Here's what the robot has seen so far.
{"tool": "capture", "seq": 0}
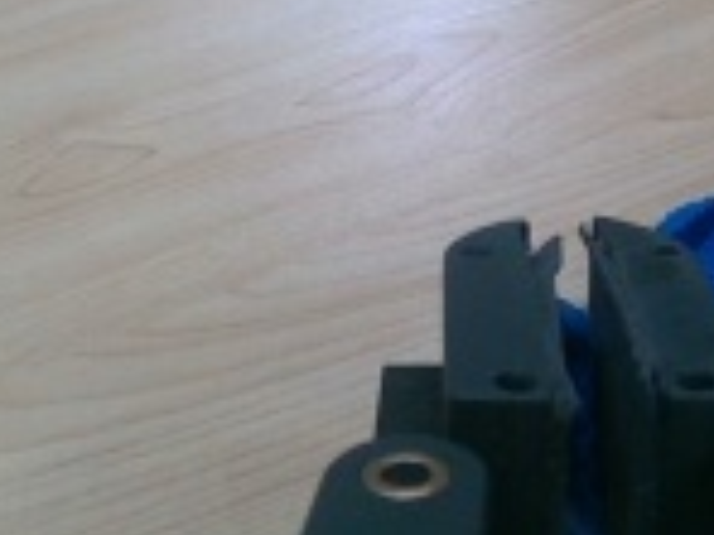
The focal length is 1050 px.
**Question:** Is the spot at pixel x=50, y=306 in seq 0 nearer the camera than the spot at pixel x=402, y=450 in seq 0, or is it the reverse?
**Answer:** the spot at pixel x=402, y=450 in seq 0

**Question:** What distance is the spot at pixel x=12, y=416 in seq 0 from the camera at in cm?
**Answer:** 20.4 cm

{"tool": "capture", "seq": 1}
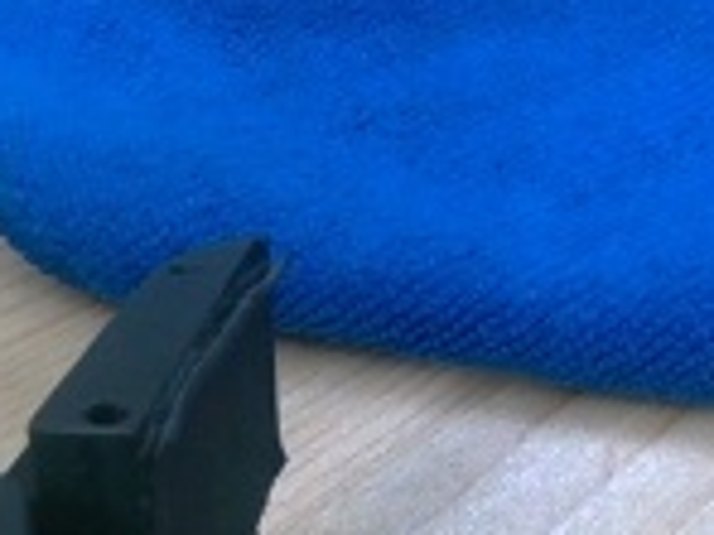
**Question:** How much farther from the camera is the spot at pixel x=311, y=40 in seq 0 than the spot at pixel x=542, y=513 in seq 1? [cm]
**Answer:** 15.1 cm

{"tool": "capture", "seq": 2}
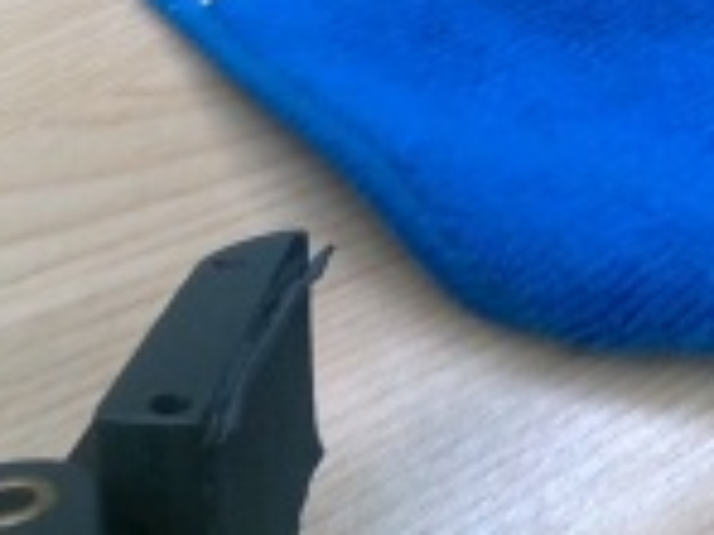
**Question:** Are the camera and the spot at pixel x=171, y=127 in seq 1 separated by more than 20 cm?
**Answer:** no

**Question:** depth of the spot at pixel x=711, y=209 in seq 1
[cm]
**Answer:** 15.0 cm

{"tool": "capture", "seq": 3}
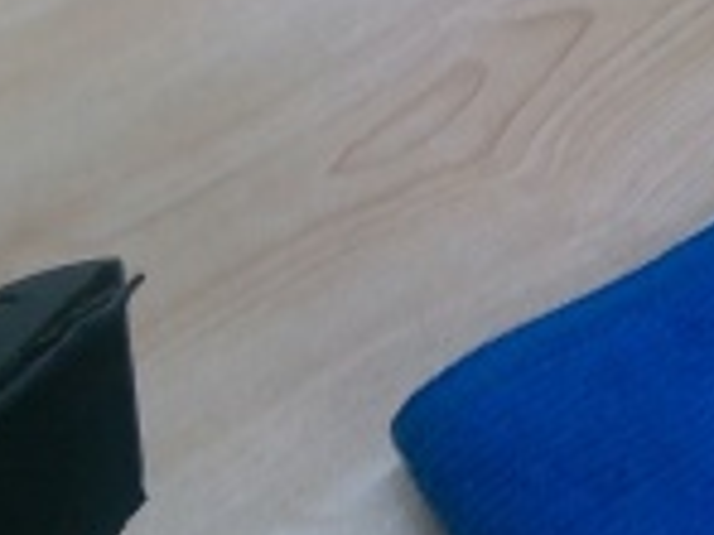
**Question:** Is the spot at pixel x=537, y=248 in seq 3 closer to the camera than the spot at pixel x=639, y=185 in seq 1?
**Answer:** no

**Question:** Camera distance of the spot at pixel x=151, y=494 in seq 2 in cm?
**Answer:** 7.3 cm

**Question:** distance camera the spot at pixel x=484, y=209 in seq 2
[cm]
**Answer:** 14.8 cm

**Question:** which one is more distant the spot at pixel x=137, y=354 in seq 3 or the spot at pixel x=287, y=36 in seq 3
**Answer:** the spot at pixel x=287, y=36 in seq 3

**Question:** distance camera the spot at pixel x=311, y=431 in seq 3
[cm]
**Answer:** 16.6 cm

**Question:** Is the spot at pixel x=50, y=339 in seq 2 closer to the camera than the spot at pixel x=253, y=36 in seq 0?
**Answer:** yes

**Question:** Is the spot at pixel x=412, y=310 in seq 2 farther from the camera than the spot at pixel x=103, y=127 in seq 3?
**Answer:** no

